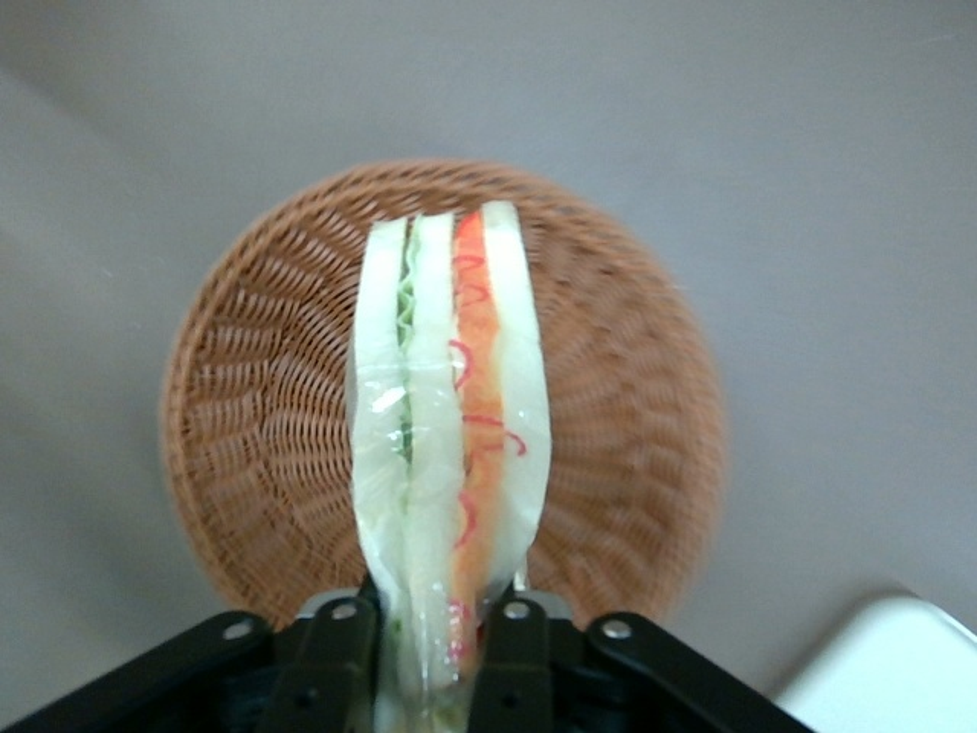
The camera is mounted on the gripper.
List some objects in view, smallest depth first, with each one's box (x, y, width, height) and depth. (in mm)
- white plastic object: [777, 594, 200, 139]; 350 mm
- brown wicker basket: [163, 160, 562, 466]; 353 mm

